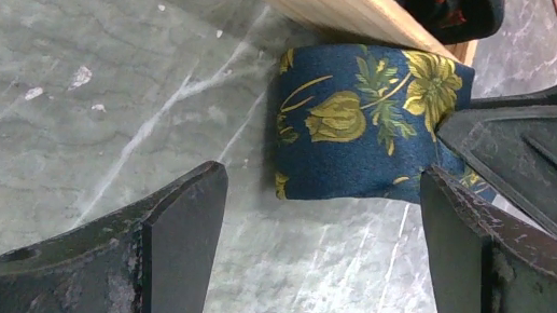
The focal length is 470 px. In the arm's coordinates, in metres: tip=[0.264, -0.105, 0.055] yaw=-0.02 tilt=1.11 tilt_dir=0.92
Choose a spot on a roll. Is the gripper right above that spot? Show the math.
Roll: pixel (364, 124)
Going straight down, the gripper lands at: (235, 156)
Offset right in the image ~ 0.025 m
Offset up in the image ~ 0.013 m
Image right, in the arm's axes = (cos(yaw), sin(yaw)) = (cos(-0.02), sin(-0.02)) = (1.000, -0.020)
Image up, in the arm's axes = (-sin(yaw), cos(yaw)) = (0.020, 1.000)
Move = offset right * image right + offset up * image up = 0.025 * (1.000, -0.020) + 0.013 * (0.020, 1.000) = (0.025, 0.012) m
Target = tip + move = (0.264, -0.105) + (0.025, 0.012) = (0.289, -0.093) m
Distance to move = sqrt(0.025**2 + 0.012**2) = 0.028 m
Lined up (within 0.02 m)? 0.028 >= 0.02, so no
